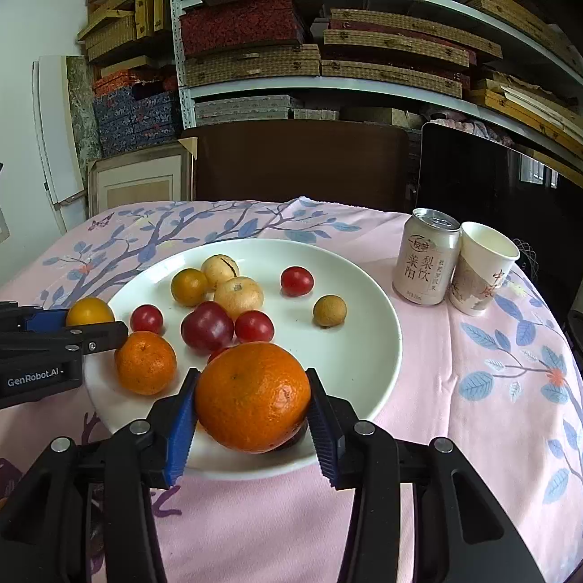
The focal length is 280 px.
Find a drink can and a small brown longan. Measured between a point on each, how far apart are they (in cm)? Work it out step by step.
Drink can: at (426, 258), depth ~ 22.1 cm
Small brown longan: at (330, 311), depth ~ 22.3 cm
Gap across the image ~ 11.1 cm
Depth gap = 22.3 - 22.1 = 0.2 cm
Distance = sqrt(gap across the image**2 + depth gap**2) = sqrt(11.1**2 + 0.2**2) = 11.1 cm
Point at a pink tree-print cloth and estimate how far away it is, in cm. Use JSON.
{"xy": [476, 426], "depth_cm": 14.1}
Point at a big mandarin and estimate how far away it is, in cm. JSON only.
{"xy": [252, 397], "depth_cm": 9.1}
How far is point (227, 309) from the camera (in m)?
0.228
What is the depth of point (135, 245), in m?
0.399
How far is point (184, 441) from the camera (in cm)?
8.2
